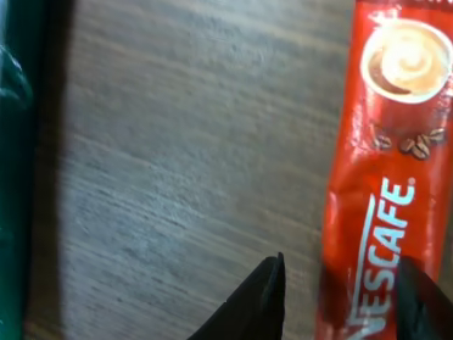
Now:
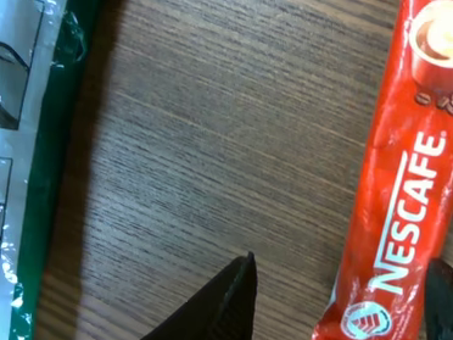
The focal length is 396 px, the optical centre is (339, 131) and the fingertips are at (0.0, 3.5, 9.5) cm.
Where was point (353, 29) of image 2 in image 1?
[308, 50]
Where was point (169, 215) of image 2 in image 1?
[138, 262]
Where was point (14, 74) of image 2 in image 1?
out of view
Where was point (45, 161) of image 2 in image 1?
[4, 214]
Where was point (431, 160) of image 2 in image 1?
[400, 209]
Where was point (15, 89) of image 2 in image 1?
out of view
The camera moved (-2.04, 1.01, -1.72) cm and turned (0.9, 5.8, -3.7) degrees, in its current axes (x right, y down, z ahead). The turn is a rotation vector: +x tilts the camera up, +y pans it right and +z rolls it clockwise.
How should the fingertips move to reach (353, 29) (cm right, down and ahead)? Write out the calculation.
Same point in image 1: (308, 50)
Lens distortion: small
With the camera's turn undone = (308, 50) rotated by (-0.9, -5.8, 3.7) degrees = (273, 52)
Disparity in x = 273 - 353 = -80 px
Pixels from centre = 273 - 339 = -66 px
Depth = (focal length * move right - pixels from centre * move ahead) / disparity = (396 * (-2.04) - (-66) * (-1.72)) / (-80) = (-807.84 - 113.52) / (-80) = -921.36 / (-80) = 11.5 cm
Right of the camera = (x - centre x) * depth / focal length = (353 - 339) * 11.5 / 396 = 0.4 cm
Down from the camera = (y - centre y) * depth / focal length = (29 - 131) * 11.5 / 396 = -3.0 cm
Offset = (right, down, depth) - fingertips = (0.4, -3.0, 11.5) - (0.0, 3.5, 9.5) = (0.4, -6.5, 2.0) cm
Would the fingertips close on that exact spot? no
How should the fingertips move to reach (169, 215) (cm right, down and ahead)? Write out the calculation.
Same point in image 1: (138, 262)
Lens distortion: small
With the camera's turn undone = (138, 262) rotated by (-0.9, -5.8, 3.7) degrees = (74, 262)
Disparity in x = 74 - 169 = -95 px
Pixels from centre = 74 - 339 = -265 px
Depth = (focal length * move right - pixels from centre * move ahead) / disparity = (396 * (-2.04) - (-265) * (-1.72)) / (-95) = (-807.84 - 455.8) / (-95) = -1263.64 / (-95) = 13.3 cm
Right of the camera = (x - centre x) * depth / focal length = (169 - 339) * 13.3 / 396 = -5.7 cm
Down from the camera = (y - centre y) * depth / focal length = (215 - 131) * 13.3 / 396 = 2.8 cm
Offset = (right, down, depth) - fingertips = (-5.7, 2.8, 13.3) - (0.0, 3.5, 9.5) = (-5.7, -0.7, 3.8) cm
Would the fingertips close on that exact spot? no
